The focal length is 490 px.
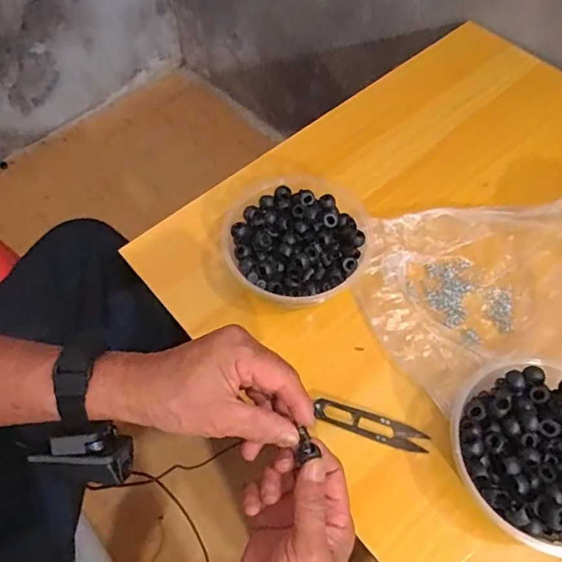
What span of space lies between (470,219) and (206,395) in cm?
35.5

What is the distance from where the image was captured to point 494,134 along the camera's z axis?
60.5 centimetres

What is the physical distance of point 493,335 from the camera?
0.48m

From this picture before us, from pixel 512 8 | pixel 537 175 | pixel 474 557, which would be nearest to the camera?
pixel 474 557

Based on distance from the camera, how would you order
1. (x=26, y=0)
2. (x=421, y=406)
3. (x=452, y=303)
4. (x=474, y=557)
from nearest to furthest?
(x=474, y=557)
(x=421, y=406)
(x=452, y=303)
(x=26, y=0)

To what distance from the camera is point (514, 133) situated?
60.5cm

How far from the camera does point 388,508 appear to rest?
1.339 feet

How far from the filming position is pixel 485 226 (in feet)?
1.75

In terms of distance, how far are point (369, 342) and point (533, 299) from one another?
0.560 feet

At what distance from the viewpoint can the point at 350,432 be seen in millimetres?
436

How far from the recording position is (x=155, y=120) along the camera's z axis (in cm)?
141.5

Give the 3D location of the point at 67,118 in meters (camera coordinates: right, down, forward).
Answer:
(-0.583, -0.443, 1.344)

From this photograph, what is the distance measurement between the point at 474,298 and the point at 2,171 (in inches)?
49.69

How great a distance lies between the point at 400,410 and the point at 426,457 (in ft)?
0.14

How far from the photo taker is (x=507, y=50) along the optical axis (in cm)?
68.3

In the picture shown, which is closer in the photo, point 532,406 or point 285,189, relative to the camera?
point 532,406

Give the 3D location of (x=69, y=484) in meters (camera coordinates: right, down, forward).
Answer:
(-0.227, 0.219, 0.530)

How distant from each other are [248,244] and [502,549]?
1.107 ft

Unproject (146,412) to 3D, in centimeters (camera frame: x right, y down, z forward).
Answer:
(-9.3, 9.1, 34.0)

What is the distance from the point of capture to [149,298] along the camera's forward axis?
0.66m

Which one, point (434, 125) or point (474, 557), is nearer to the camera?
point (474, 557)

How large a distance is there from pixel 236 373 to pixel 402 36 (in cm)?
69.9
